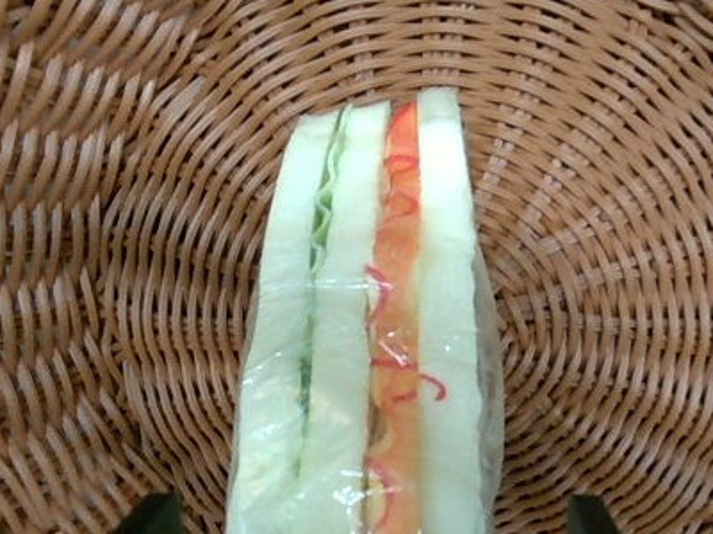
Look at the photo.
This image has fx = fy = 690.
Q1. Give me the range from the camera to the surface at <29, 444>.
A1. 215 mm or so.

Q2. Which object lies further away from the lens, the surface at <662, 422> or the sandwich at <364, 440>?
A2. That's the surface at <662, 422>.

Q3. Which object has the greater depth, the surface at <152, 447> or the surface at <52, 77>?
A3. The surface at <152, 447>, by depth.

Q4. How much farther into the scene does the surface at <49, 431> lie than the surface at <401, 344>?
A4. I'd say 78 mm.

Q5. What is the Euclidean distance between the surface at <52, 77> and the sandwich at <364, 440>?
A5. 134 mm

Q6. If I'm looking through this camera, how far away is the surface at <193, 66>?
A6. The camera is 214 mm from the surface at <193, 66>.

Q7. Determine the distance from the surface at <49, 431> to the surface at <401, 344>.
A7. I'd say 133 mm.

